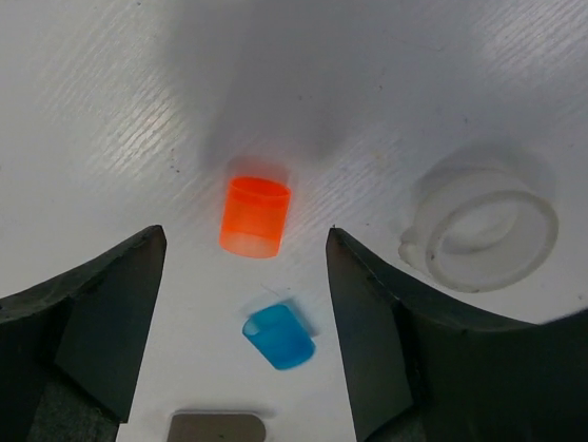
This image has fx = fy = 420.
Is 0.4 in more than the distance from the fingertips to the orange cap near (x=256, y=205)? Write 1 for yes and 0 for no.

0

